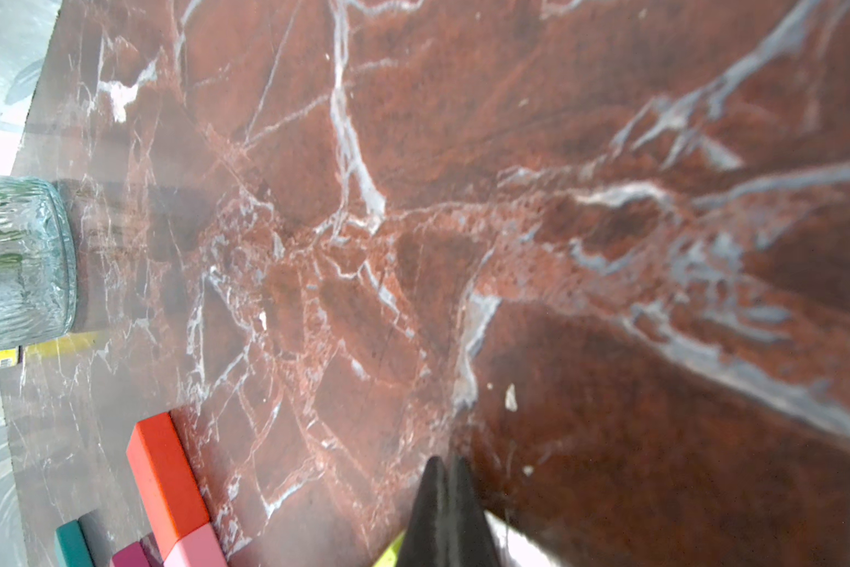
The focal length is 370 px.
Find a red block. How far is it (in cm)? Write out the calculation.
Pixel: (176, 510)
Opposite edges: (142, 420), (185, 535)
Apparent size = √((185 - 142)² + (535 - 420)²) = 123 px
Physical size ≈ 5.8 cm
Depth = focal length · physical size / apparent size = 370 · 5.8 / 123 = 17.4 cm
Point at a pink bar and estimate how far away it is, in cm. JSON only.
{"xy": [194, 565], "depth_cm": 16.9}
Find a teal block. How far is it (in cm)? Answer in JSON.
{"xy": [70, 544], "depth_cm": 32.8}
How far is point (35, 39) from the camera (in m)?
0.310
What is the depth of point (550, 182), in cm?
7.9
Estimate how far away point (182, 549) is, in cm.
17.1
